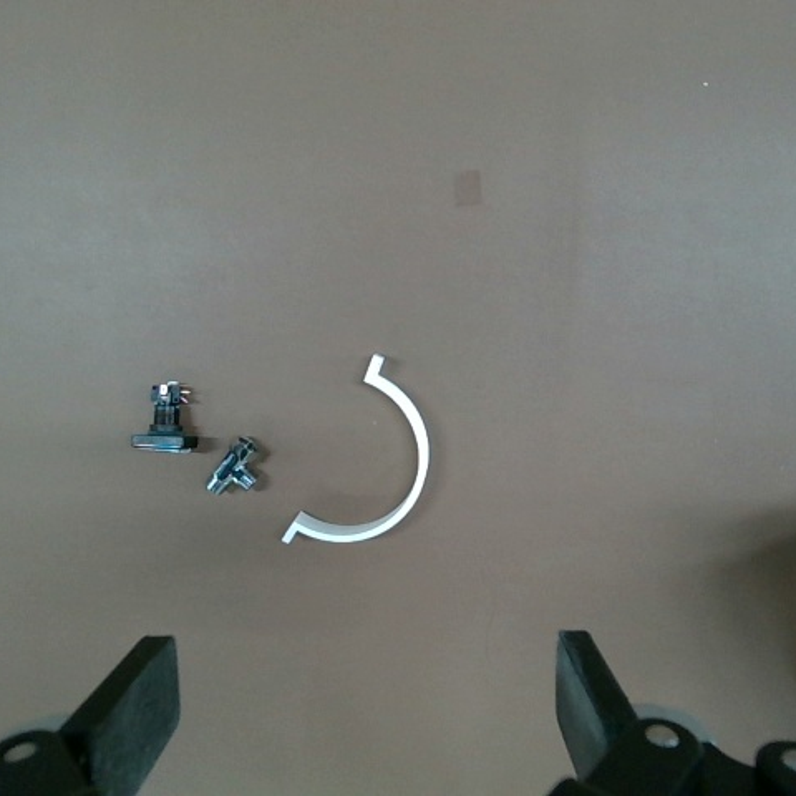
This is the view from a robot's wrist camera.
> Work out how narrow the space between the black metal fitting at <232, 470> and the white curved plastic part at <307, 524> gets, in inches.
1.9 in
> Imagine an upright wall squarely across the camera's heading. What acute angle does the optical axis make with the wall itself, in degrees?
9 deg
